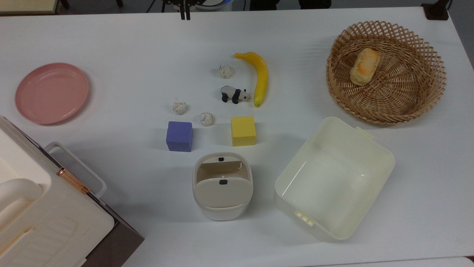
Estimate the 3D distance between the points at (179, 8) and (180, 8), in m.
0.007
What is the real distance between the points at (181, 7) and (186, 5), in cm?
1.2
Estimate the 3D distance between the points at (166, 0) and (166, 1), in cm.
0.4
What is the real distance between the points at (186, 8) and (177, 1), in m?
0.02
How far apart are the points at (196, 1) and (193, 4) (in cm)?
1.4
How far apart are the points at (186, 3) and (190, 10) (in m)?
0.03
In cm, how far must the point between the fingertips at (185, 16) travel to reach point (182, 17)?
1.5
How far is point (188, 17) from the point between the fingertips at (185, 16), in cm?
1.6
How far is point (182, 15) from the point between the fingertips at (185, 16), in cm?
1.8
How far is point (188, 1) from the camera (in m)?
0.62
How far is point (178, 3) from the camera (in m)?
0.62
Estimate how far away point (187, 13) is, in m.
0.65
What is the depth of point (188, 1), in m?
0.62
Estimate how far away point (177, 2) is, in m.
0.62
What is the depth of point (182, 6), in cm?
63.4
